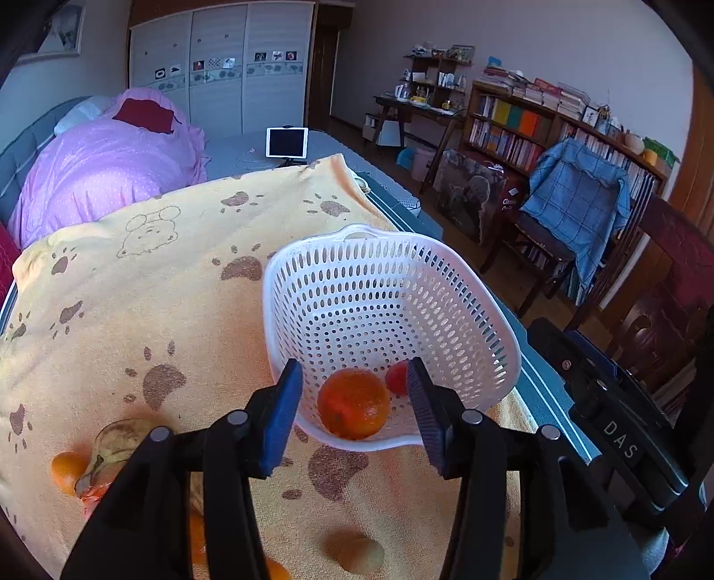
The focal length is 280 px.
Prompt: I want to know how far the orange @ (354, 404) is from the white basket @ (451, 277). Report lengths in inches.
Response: 5.9

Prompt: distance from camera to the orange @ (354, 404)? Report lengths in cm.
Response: 13.8

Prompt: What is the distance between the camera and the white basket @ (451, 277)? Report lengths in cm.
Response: 23.4

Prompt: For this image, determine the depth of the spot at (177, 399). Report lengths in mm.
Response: 178

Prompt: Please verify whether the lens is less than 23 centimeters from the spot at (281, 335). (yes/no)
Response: yes

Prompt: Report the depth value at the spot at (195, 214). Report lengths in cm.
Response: 34.2

